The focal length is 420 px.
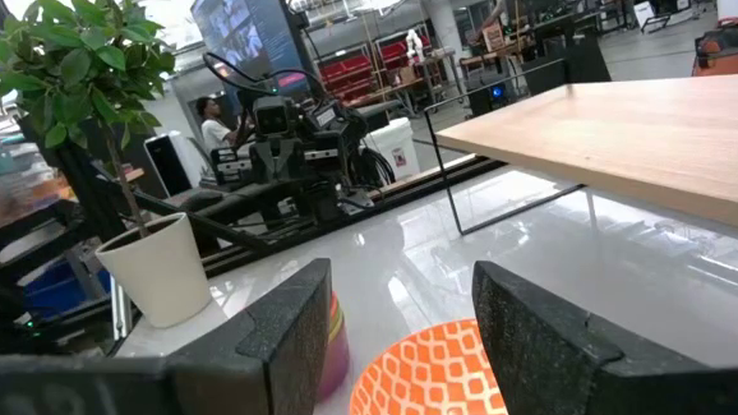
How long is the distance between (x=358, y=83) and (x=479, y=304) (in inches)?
178.87

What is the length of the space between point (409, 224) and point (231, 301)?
0.313 meters

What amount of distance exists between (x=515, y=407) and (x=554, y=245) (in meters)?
0.446

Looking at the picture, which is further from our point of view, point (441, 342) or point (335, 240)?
point (335, 240)

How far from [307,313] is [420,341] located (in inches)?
8.84

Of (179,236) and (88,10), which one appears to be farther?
(179,236)

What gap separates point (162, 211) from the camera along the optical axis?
2.400ft

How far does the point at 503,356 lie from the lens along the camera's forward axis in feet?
0.280

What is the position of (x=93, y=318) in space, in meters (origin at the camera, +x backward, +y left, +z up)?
(-0.727, 0.494, -0.199)

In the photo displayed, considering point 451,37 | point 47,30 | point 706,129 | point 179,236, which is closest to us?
point 706,129

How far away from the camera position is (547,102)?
1.671 feet

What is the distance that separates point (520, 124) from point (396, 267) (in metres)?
0.244

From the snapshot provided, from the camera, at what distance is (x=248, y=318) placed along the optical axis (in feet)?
0.237

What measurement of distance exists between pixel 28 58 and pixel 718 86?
0.703 m

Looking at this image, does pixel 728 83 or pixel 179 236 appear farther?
pixel 179 236

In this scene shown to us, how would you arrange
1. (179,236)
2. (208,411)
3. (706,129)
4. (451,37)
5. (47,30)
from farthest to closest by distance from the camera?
(451,37), (179,236), (47,30), (706,129), (208,411)

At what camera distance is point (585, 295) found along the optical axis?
384 millimetres

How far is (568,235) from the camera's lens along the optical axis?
1.631 ft

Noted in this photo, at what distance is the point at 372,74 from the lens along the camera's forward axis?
14.600 feet

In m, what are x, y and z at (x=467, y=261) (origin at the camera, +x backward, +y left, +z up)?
(-0.519, -0.124, -0.067)

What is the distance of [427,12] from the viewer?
4429mm

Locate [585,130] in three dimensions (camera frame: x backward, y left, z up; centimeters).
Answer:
(-34.5, -18.1, 6.4)

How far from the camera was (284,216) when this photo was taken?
854 millimetres
